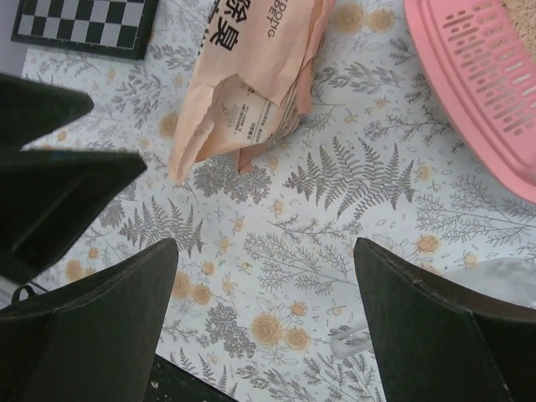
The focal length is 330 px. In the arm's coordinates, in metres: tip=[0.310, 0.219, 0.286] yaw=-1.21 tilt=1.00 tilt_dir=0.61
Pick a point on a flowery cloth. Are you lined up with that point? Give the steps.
Flowery cloth: pixel (374, 167)
Going straight down, the gripper lands at: (348, 237)
Error right in the image ≈ 0.033 m
Error up in the image ≈ 0.084 m
Image right, in the arm's axes = (cos(yaw), sin(yaw)) = (cos(-1.21), sin(-1.21)) = (0.353, -0.936)
Image up, in the arm's axes = (-sin(yaw), cos(yaw)) = (0.936, 0.353)
Move = error right × image right + error up × image up = 0.033 × (0.353, -0.936) + 0.084 × (0.936, 0.353) = (0.090, -0.001) m
Goal = tip + move = (0.310, 0.219) + (0.090, -0.001) = (0.400, 0.218) m
Distance to move = √(0.090² + (-0.001)²) = 0.090 m
Lined up (within 0.02 m)? 0.090 ≥ 0.02, so no
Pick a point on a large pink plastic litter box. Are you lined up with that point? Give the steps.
Large pink plastic litter box: pixel (479, 66)
Going straight down, the gripper lands at: (348, 237)
Error right in the image ≈ 0.125 m
Error up in the image ≈ 0.147 m
Image right, in the arm's axes = (cos(yaw), sin(yaw)) = (cos(-1.21), sin(-1.21)) = (0.353, -0.936)
Image up, in the arm's axes = (-sin(yaw), cos(yaw)) = (0.936, 0.353)
Move = error right × image right + error up × image up = 0.125 × (0.353, -0.936) + 0.147 × (0.936, 0.353) = (0.182, -0.065) m
Goal = tip + move = (0.310, 0.219) + (0.182, -0.065) = (0.492, 0.154) m
Distance to move = √(0.182² + (-0.065)²) = 0.193 m
Lined up (within 0.02 m)? 0.193 ≥ 0.02, so no
